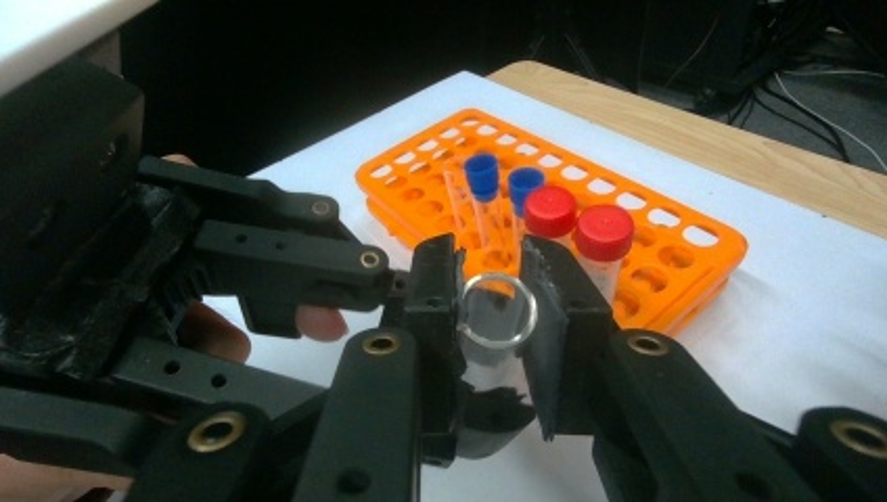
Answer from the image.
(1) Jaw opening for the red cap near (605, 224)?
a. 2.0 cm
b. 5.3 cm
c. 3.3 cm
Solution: a.
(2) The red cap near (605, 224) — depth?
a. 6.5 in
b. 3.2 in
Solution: a.
